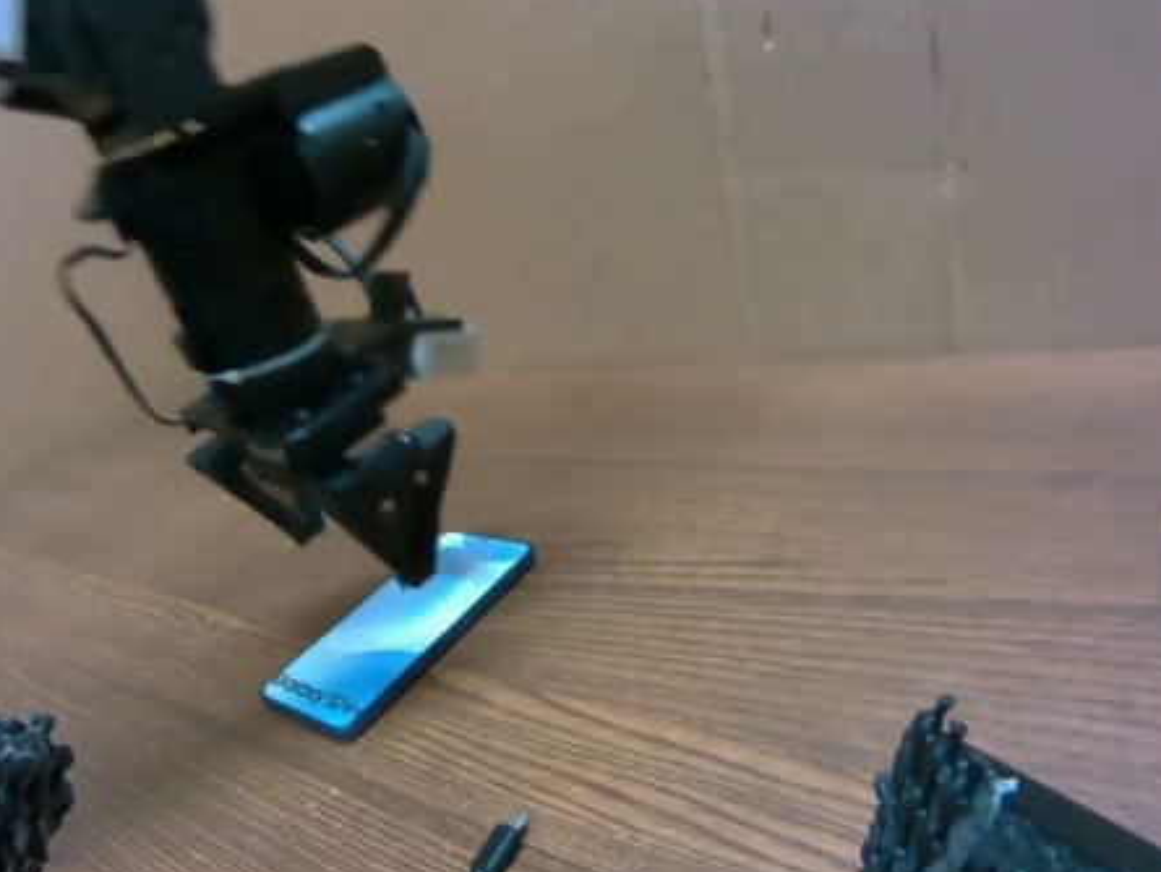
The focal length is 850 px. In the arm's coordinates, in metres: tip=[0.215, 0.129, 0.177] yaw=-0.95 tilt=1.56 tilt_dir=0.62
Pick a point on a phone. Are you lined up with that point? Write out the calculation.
Phone: at (358, 669)
Spot straight below the gripper: below the image
Gap right in the image ≈ -0.118 m
Gap up in the image ≈ 0.273 m
Image right, in the arm's axes = (cos(yaw), sin(yaw)) = (cos(-0.95), sin(-0.95)) = (0.582, -0.813)
Image up, in the arm's axes = (-sin(yaw), cos(yaw)) = (0.813, 0.582)
Move = gap right · image right + gap up · image up = -0.118 · (0.582, -0.813) + 0.273 · (0.813, 0.582) = (0.153, 0.255) m
Goal = tip + move = (0.215, 0.129) + (0.153, 0.255) = (0.368, 0.384) m
Length of the move = √(0.153² + 0.255²) = 0.297 m
Lined up (within 0.02 m)? 0.297 ≥ 0.02, so no
